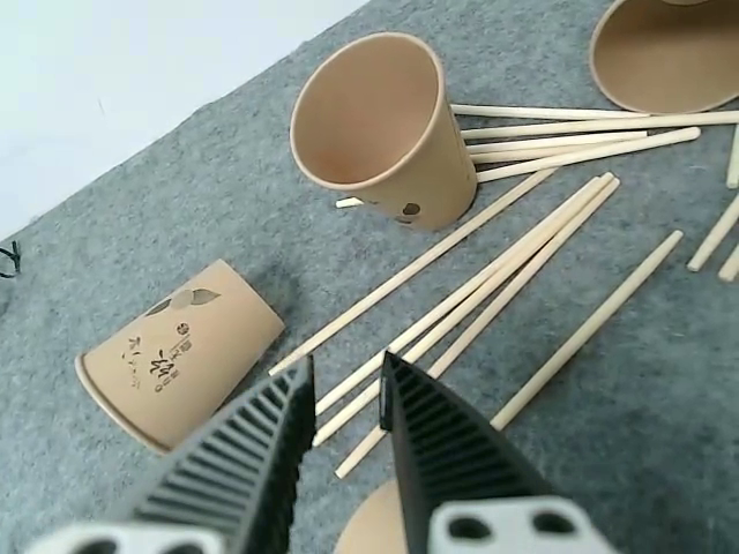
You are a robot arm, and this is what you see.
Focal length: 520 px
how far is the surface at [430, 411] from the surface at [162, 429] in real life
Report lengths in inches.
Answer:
6.5in
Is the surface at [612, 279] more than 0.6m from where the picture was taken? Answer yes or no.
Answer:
no
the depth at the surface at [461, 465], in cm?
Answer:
8.9cm
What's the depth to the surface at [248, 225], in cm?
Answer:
30.8cm
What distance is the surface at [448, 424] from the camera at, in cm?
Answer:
10.1cm
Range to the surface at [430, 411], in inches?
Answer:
4.1in
